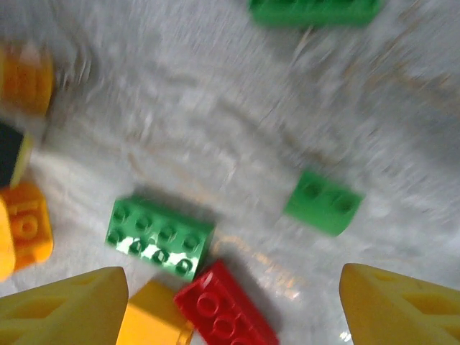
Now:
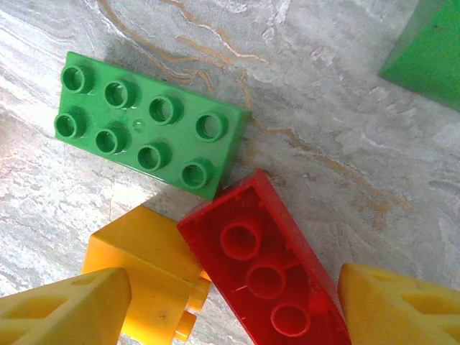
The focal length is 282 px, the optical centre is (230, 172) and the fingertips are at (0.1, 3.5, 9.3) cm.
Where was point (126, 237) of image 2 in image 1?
[144, 301]
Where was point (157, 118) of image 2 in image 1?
[162, 236]
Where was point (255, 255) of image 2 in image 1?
[216, 313]
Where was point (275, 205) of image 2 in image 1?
[227, 283]
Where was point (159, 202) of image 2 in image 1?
[163, 278]
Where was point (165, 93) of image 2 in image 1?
[167, 223]
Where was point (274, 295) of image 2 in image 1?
[229, 336]
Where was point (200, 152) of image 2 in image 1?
[185, 255]
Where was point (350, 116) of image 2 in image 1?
[269, 232]
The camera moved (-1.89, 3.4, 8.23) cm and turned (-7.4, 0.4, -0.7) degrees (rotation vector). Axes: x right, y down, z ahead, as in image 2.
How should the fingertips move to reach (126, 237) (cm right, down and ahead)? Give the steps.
Same point in image 1: (144, 301)
Lens distortion: small, but the point shifts too little to triangulate reliably
Depth ≈ 9.9 cm
Right of the camera = (x − centre x) × depth ÷ focal length = (126 − 230) × 9.9 ÷ 282 = -3.7 cm
Down from the camera = (y − centre y) × depth ÷ focal length = (237 − 172) × 9.9 ÷ 282 = 2.3 cm
Offset = (right, down, depth) − fingertips = (-3.7, 2.3, 9.9) − (0.1, 3.5, 9.3) = (-3.8, -1.2, 0.6) cm
Is that point where the fingertips would close? maybe
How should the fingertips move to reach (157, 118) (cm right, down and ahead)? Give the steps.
Same point in image 1: (162, 236)
Lens distortion: small
With the camera's turn undone = (162, 236) rotated by (7.4, -0.4, 0.7) degrees = (161, 198)
Disparity in y = 198 − 118 = 80 px
Pixels from centre = 198 − 172 = 26 px
Depth = (focal length × move down − pixels from centre × move ahead) ÷ disparity = (282 × 3.4 − 26 × 8.23) ÷ 80 = (958.8 − 213.98) ÷ 80 = 744.82 ÷ 80 = 9.3 cm
Right of the camera = (x − centre x) × depth ÷ focal length = (157 − 230) × 9.3 ÷ 282 = -2.4 cm
Down from the camera = (y − centre y) × depth ÷ focal length = (118 − 172) × 9.3 ÷ 282 = -1.8 cm
Offset = (right, down, depth) − fingertips = (-2.4, -1.8, 9.3) − (0.1, 3.5, 9.3) = (-2.5, -5.3, 0.0) cm
Is that point where the fingertips would close? no
